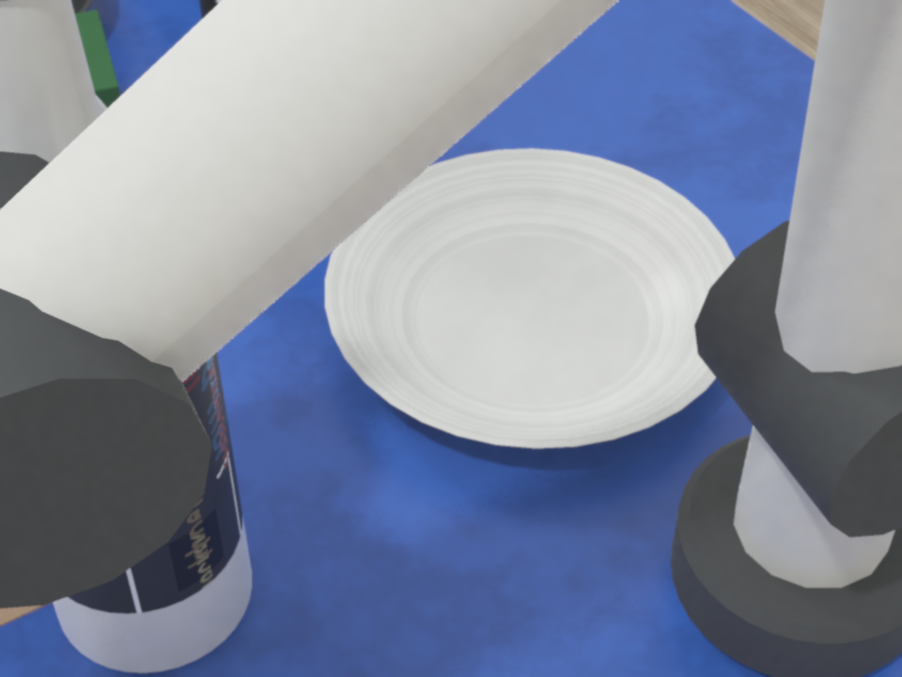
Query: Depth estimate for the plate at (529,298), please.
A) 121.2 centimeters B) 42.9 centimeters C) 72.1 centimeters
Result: C) 72.1 centimeters
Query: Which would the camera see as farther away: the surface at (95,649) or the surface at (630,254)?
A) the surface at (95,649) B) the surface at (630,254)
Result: B) the surface at (630,254)
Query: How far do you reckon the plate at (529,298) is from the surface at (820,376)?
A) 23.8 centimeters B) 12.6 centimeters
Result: A) 23.8 centimeters
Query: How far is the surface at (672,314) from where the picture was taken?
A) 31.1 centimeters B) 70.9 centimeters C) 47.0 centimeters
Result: B) 70.9 centimeters
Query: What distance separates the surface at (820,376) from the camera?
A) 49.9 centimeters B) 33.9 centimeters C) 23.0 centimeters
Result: A) 49.9 centimeters
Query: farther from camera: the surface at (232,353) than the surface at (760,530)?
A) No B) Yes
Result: B) Yes
